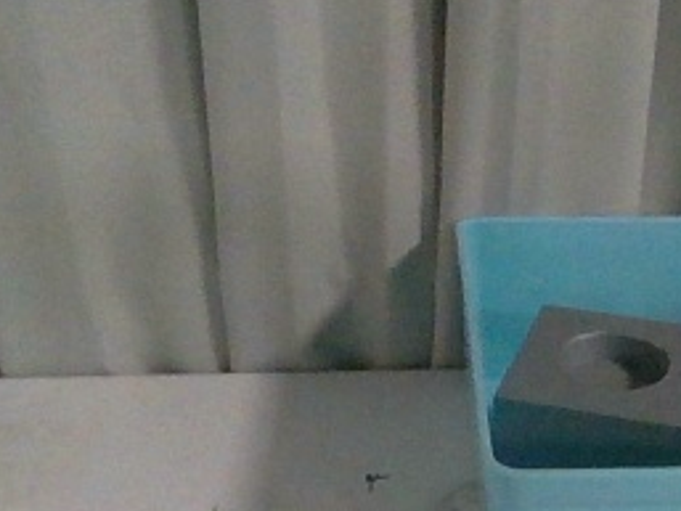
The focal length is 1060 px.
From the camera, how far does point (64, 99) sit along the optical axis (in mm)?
556

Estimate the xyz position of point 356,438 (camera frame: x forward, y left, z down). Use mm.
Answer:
(572, -9, 100)

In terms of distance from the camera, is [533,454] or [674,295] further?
[674,295]

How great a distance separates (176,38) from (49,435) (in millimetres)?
224

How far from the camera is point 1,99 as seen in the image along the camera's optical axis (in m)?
0.555

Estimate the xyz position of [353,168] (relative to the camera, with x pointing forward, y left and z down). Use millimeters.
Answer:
(574, -8, -45)

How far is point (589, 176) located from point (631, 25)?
0.271ft

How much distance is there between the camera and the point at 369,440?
569mm

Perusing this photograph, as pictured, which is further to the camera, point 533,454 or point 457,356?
point 457,356

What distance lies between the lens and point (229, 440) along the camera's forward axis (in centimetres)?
57.5

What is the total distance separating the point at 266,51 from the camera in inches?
21.07

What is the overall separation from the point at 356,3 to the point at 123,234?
0.179m

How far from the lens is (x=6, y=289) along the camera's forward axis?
0.611 meters

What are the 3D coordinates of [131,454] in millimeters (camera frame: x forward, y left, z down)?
(569, 111, 107)

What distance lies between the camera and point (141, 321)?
0.626 meters

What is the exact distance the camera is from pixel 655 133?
57.3 centimetres

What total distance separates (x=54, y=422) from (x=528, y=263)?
27.9 cm

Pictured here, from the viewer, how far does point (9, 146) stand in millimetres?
567

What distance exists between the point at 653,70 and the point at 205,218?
0.252 metres

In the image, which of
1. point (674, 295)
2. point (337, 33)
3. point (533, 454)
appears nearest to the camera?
point (533, 454)

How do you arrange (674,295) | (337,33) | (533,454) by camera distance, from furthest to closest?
(674,295) > (337,33) > (533,454)

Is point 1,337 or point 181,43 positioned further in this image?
point 1,337

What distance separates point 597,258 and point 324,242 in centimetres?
15.2
